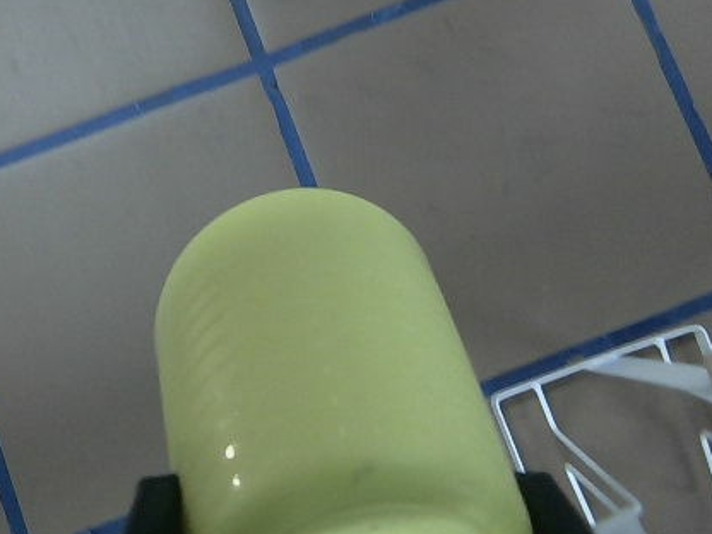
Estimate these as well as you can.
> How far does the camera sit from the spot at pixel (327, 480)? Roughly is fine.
Roughly 123mm from the viewpoint.
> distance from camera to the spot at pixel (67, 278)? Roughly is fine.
It's about 493mm away.
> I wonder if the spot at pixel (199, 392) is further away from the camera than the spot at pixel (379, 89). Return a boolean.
False
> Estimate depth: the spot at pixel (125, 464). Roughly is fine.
Around 486mm.
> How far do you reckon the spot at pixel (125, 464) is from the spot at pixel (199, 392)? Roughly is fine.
Somewhere around 372mm.
